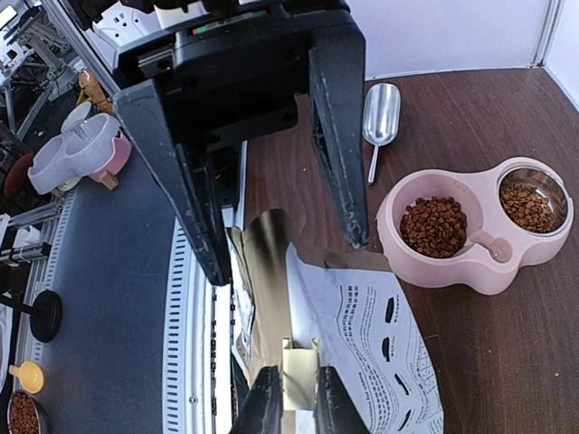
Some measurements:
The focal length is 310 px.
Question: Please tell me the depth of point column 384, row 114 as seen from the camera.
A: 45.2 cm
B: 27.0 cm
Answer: A

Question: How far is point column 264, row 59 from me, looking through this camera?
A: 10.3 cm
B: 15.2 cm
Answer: A

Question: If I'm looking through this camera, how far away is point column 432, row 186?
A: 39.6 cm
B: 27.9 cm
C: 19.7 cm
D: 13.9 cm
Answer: A

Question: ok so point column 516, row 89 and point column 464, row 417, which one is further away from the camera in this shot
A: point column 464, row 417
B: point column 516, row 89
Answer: B

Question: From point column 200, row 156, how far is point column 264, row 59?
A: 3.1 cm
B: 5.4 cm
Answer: B

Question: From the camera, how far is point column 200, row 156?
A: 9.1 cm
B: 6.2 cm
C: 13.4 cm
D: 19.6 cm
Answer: C

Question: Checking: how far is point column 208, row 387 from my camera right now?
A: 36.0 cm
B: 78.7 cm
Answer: A

